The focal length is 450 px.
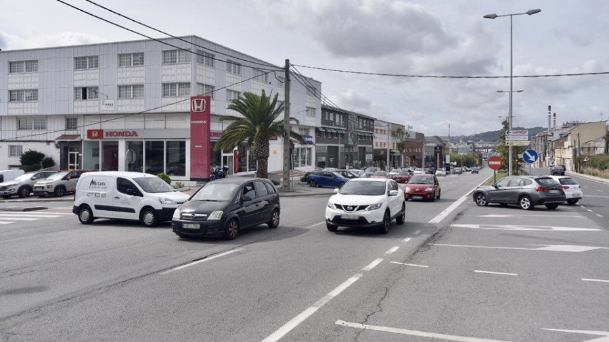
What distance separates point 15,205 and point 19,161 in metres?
24.0

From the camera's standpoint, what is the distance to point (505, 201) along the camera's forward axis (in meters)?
21.0

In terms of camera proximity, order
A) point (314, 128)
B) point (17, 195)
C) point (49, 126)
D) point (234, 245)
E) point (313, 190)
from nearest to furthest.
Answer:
point (234, 245), point (17, 195), point (313, 190), point (49, 126), point (314, 128)

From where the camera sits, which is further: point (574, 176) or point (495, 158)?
point (574, 176)

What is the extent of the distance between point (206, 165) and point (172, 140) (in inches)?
303

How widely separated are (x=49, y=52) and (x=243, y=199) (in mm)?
38014

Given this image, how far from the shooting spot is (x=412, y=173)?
59.1 m

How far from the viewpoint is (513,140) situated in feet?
101

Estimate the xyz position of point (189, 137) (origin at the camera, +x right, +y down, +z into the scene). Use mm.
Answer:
(-9445, -2742, 37094)

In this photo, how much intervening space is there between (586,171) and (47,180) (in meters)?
80.4

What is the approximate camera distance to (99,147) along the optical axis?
135ft

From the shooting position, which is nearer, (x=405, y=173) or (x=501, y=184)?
(x=501, y=184)

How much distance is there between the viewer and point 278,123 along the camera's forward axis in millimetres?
30891

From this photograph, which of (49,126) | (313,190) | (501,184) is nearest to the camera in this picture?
(501,184)

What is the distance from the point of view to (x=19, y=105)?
140ft

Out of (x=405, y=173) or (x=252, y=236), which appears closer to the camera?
(x=252, y=236)

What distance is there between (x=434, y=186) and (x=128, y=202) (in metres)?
16.1

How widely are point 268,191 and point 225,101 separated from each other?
2761 cm

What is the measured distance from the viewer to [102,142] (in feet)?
134

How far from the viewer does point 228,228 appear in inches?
449

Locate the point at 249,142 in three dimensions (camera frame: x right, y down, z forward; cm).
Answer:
(-377, -192, 3100)

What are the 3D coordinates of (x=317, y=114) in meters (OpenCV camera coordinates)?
(1.70, -7.65, 61.38)

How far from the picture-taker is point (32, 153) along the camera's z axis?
42.1m
